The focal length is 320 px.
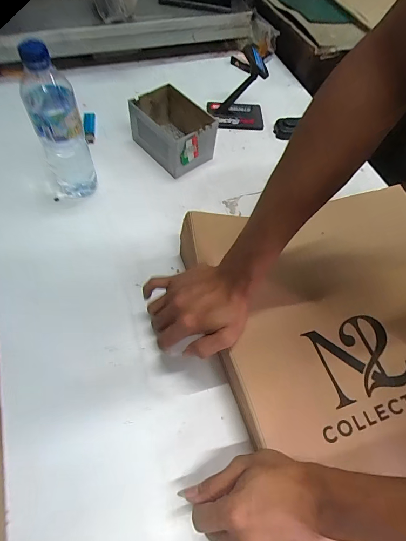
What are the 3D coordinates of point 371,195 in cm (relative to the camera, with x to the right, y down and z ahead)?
(29.0, -13.0, 55.8)

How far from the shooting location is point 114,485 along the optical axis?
1.163 feet

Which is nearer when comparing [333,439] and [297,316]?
[333,439]

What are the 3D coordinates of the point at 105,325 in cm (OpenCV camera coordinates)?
(-13.7, 7.7, 45.3)

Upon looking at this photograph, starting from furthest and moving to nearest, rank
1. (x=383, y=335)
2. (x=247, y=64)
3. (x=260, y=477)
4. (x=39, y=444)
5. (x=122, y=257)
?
(x=247, y=64) → (x=122, y=257) → (x=383, y=335) → (x=39, y=444) → (x=260, y=477)

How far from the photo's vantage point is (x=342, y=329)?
44.1 centimetres

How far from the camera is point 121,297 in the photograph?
478mm

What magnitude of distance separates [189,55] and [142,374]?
766 mm

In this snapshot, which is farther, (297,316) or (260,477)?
(297,316)

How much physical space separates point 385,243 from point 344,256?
0.277ft

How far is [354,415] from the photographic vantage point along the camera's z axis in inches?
15.12

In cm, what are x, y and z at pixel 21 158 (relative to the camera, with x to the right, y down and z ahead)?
(-32.8, -20.2, 58.6)

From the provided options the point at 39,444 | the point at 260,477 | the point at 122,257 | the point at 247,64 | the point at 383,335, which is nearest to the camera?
the point at 260,477

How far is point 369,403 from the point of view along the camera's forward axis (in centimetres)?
39.4

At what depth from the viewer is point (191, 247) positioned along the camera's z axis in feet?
1.548

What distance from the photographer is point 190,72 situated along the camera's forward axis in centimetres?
84.2

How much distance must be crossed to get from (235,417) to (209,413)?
34 millimetres

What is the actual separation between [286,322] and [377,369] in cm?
12.6

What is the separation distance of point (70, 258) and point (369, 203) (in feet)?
1.629

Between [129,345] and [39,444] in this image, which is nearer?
[39,444]

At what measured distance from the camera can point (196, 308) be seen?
374 millimetres

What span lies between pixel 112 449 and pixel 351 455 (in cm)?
26.9

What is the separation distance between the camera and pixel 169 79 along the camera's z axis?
841mm
